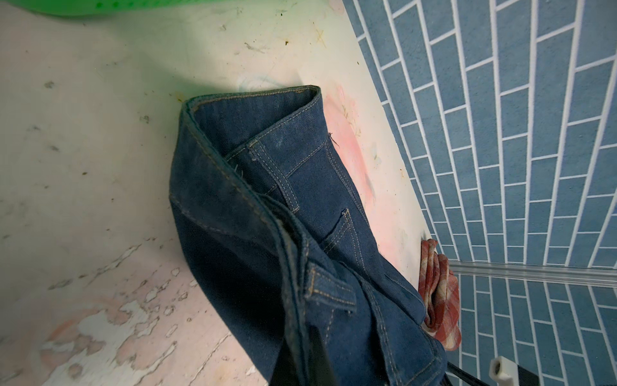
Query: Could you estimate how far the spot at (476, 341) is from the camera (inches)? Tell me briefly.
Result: It's about 25.6 inches away.
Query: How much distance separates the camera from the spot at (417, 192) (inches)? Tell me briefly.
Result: Depth: 23.8 inches.
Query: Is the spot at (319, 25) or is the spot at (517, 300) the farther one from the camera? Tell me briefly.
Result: The spot at (517, 300) is more distant.
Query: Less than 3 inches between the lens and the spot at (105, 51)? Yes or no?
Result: no
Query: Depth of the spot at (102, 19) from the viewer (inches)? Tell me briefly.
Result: Depth: 4.5 inches.
